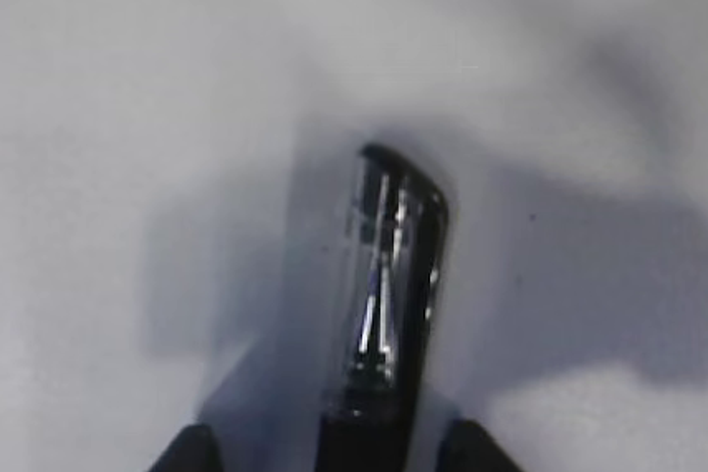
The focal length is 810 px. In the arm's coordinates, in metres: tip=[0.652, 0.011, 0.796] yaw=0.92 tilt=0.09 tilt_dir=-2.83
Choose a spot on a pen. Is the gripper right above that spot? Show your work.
Pen: pixel (377, 360)
Going straight down, the gripper lands at: (322, 447)
Gap right in the picture ~ 0.008 m
Gap up in the picture ~ 0.017 m
Picture right, in the arm's axes = (cos(yaw), sin(yaw)) = (cos(0.92), sin(0.92)) = (0.606, 0.796)
Picture up, in the arm's axes = (-sin(yaw), cos(yaw)) = (-0.796, 0.606)
Move = gap right * picture right + gap up * picture up = 0.008 * (0.606, 0.796) + 0.017 * (-0.796, 0.606) = (-0.009, 0.017) m
Goal = tip + move = (0.652, 0.011) + (-0.009, 0.017) = (0.643, 0.028) m
Distance to move = sqrt((-0.009)**2 + 0.017**2) = 0.019 m
Lined up (within 0.02 m)? 0.019 < 0.02, so yes
